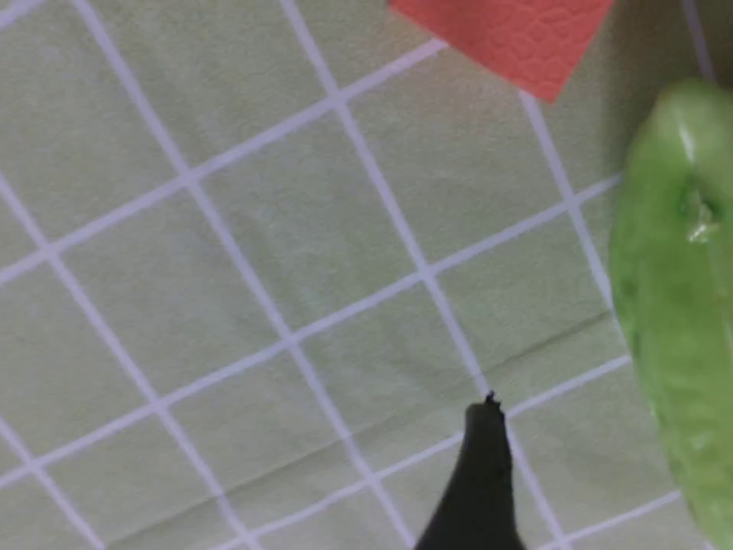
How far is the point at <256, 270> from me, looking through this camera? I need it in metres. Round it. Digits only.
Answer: 0.18
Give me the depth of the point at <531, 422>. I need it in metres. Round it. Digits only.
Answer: 0.19
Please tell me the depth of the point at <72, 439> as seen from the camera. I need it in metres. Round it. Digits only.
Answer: 0.19
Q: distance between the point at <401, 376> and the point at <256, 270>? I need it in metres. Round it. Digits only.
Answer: 0.05
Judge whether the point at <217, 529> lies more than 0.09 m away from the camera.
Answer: Yep
